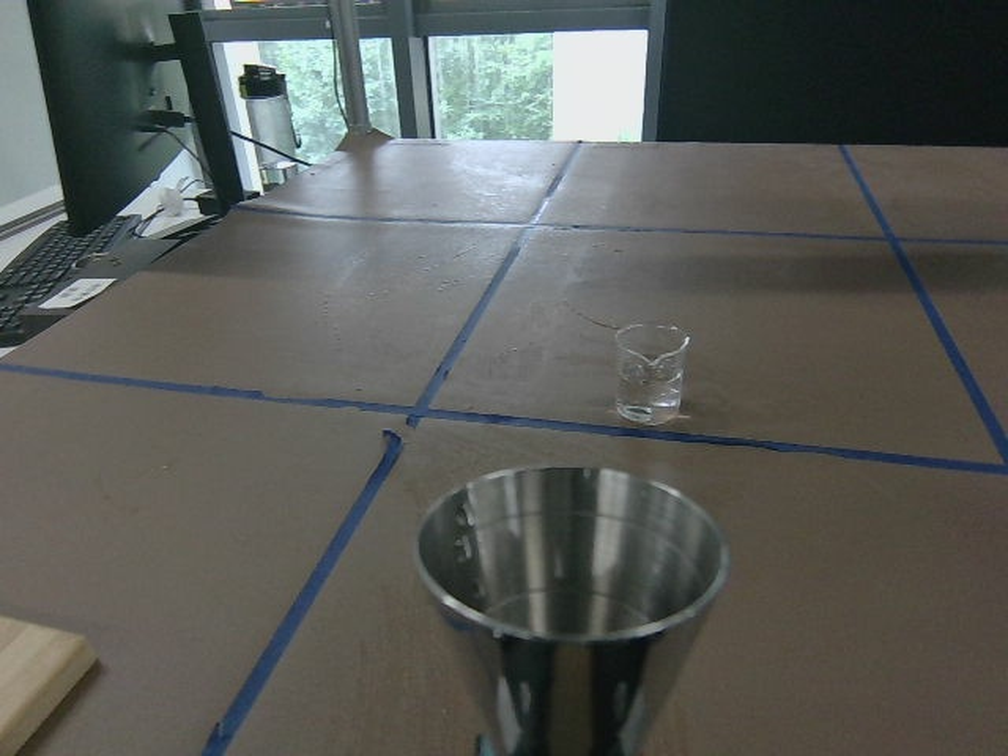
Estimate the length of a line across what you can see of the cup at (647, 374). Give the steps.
Real size ≈ 4.5 cm
Opposite edges: (618, 374), (682, 374)
Size in the image = 682 − 618 = 64 px
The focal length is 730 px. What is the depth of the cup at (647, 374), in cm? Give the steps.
Distance = focal length × real size ÷ size in the image = 730 × 4.5 ÷ 64 = 51.3 cm
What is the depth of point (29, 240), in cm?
120.2
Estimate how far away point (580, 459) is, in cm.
49.1
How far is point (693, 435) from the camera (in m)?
0.508
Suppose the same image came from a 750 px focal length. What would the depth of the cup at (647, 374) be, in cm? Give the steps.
Distance = focal length × real size ÷ size in the image = 750 × 4.5 ÷ 64 = 52.7 cm
